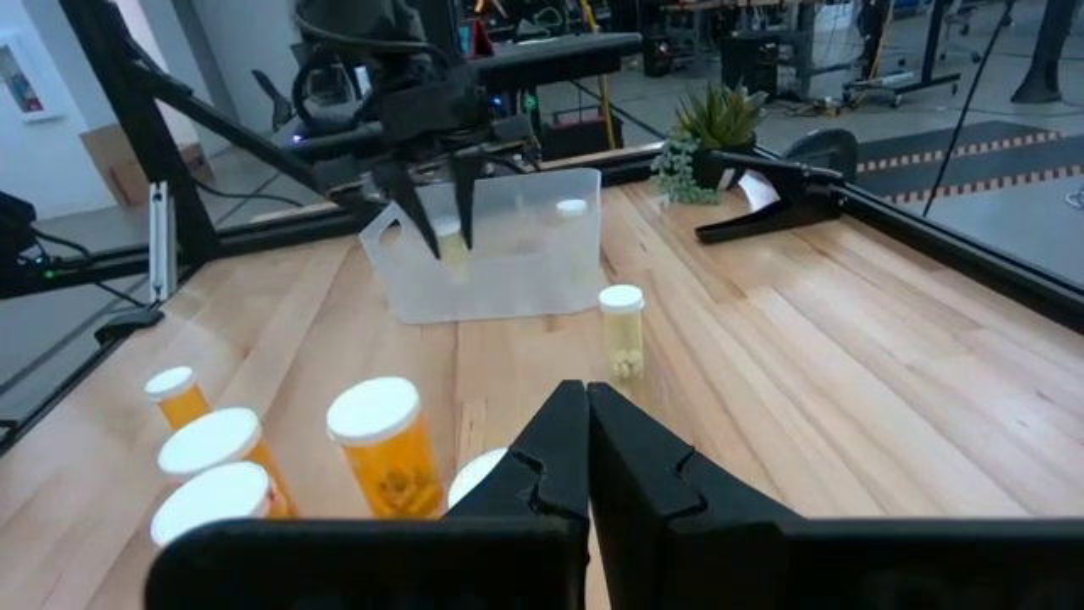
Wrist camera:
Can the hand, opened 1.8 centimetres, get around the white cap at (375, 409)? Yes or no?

no

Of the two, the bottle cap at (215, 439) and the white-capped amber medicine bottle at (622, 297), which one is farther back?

white-capped amber medicine bottle

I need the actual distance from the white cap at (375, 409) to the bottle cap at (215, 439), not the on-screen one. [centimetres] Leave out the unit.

7.8

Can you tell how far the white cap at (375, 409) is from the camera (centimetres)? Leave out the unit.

26.5

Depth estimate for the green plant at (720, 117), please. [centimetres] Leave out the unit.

60.2

